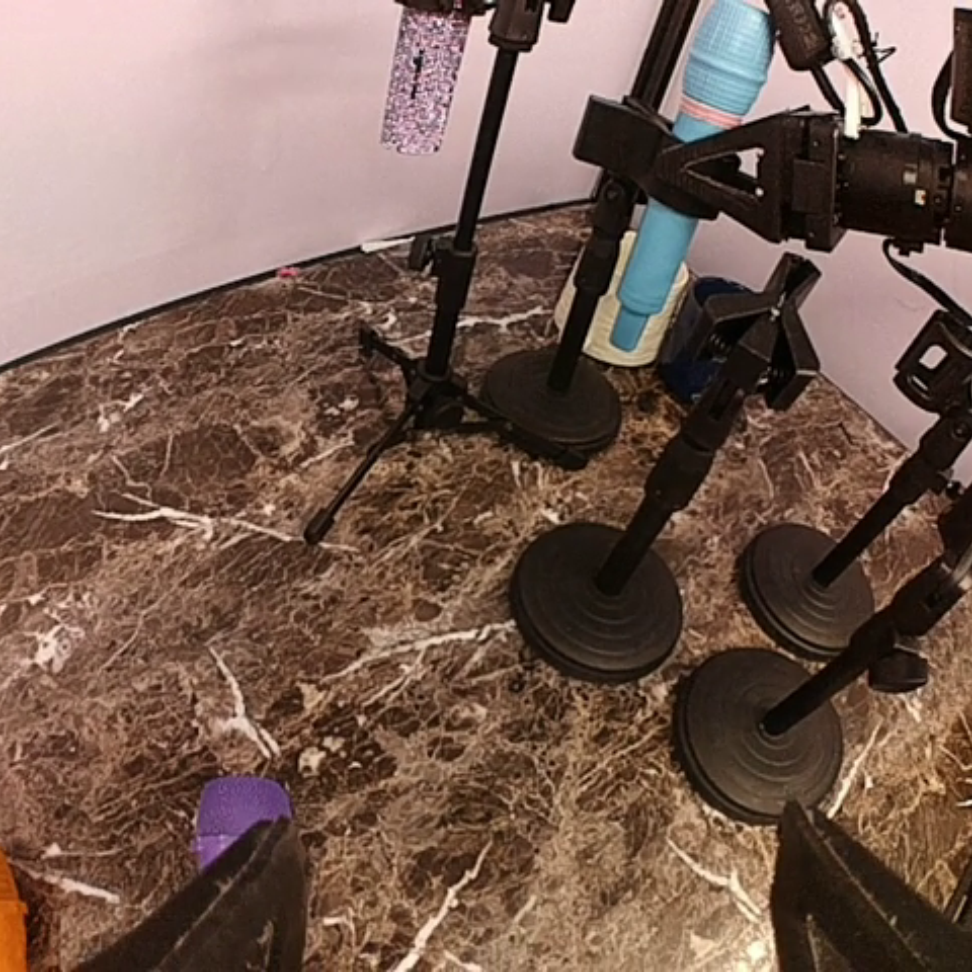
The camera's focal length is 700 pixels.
<question>how much distance between gripper fingers and the tripod stand seen at (440, 399)
Answer in a sentence.</question>
<answer>I'd put it at 14.0 in.</answer>
<question>Forward distance along the gripper's pointing direction, fingertips to the purple microphone seen at (237, 804)? Tell me briefly.</question>
<answer>4.6 in along the approach axis.</answer>
<question>Which direction and how far sideways to align the fingertips with the purple microphone seen at (237, 804)? Tell me briefly.</question>
<answer>Maybe 4.9 in left.</answer>
